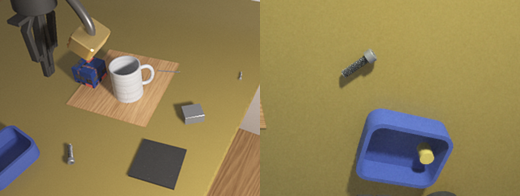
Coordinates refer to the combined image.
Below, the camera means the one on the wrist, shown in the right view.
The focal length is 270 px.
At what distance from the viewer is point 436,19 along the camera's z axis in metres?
0.37

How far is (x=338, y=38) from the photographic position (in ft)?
1.20

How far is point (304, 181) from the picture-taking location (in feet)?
1.58

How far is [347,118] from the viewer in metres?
0.43

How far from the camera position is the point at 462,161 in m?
0.49

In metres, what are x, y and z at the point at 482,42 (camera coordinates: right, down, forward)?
(0.132, -0.079, 0.387)

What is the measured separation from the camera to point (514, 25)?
37.9 cm

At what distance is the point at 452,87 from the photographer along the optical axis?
1.368ft

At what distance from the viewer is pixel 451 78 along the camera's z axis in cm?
41.0
